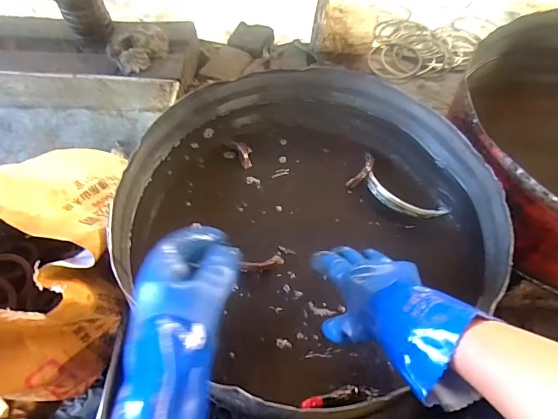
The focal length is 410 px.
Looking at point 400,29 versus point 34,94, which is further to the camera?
point 400,29

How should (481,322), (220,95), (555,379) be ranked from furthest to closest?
(220,95)
(481,322)
(555,379)

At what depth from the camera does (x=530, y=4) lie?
4.824 feet

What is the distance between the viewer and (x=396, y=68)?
131.3 cm

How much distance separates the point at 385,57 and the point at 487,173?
0.827 metres

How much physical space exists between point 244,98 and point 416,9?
3.633ft

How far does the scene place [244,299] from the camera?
0.594 metres

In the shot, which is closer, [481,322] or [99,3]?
[481,322]

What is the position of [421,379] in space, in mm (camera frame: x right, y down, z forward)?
(126, 149, 363)

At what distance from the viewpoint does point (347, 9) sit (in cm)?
121.0

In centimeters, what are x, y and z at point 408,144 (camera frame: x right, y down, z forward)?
(25.2, -12.6, 80.2)

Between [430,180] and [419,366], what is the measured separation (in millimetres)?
483

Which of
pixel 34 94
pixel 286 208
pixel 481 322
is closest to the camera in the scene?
pixel 481 322

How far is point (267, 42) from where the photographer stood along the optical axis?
1292mm

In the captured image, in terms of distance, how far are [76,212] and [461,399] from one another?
55.5cm

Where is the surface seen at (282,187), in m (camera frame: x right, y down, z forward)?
(0.006, -0.038, 0.703)

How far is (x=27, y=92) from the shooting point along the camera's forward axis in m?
0.949

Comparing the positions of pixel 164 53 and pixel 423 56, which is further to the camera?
pixel 423 56

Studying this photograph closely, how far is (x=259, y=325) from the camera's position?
578mm

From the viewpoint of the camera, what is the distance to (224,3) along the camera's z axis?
1497 mm

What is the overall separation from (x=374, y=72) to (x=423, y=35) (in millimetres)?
241

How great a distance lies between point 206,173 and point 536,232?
54.1cm

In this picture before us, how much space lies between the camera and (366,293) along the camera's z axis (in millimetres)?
464
